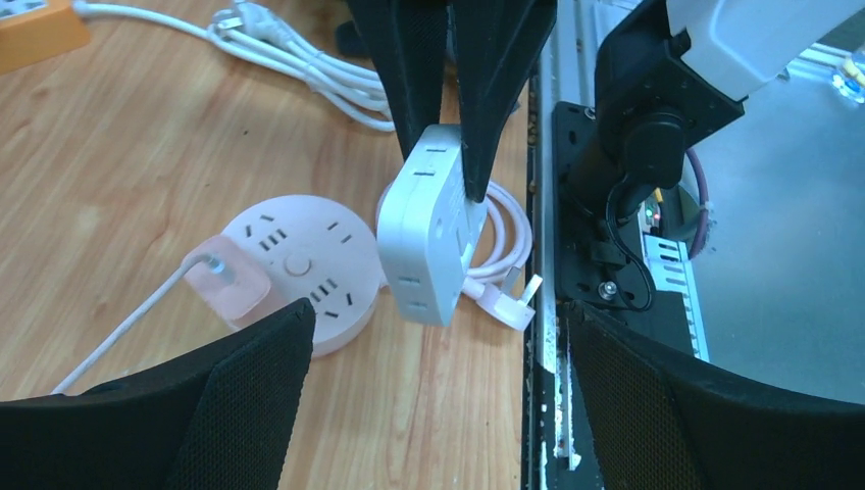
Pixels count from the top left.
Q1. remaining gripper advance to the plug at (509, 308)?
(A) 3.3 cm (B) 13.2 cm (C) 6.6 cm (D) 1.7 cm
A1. C

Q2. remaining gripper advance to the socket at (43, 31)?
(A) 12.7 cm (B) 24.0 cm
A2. B

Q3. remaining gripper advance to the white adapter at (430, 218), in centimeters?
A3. 0.6 cm.

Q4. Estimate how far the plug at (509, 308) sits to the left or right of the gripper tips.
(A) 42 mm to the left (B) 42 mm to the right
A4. B

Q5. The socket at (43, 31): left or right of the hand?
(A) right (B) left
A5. B

